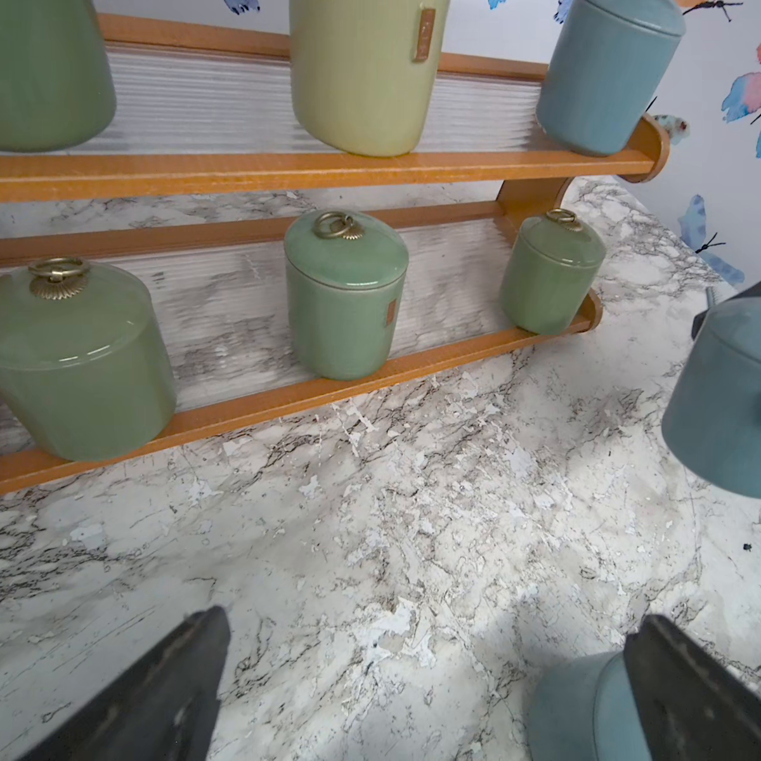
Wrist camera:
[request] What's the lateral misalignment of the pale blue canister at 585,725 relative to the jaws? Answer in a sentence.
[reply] The lateral shift required before the jaws line up with the pale blue canister at 585,725 is 3.0 inches to the right.
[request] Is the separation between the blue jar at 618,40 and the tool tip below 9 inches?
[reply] No.
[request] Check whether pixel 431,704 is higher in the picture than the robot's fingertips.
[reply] No.
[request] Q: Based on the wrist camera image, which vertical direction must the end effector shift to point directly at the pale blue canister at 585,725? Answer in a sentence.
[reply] Aiming the end effector at the pale blue canister at 585,725 requires, in the camera image, a move down.
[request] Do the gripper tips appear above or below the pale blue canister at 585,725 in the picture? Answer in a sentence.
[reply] In the picture, the gripper tips are above the pale blue canister at 585,725.
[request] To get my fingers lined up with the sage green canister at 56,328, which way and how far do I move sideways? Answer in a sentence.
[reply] The horizontal offset in the image from the tool tip to the sage green canister at 56,328 is 6.5 inches to the left.
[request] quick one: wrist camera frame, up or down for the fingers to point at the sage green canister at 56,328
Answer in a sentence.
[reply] To face the sage green canister at 56,328 head-on, the arm should shift in its camera frame up.
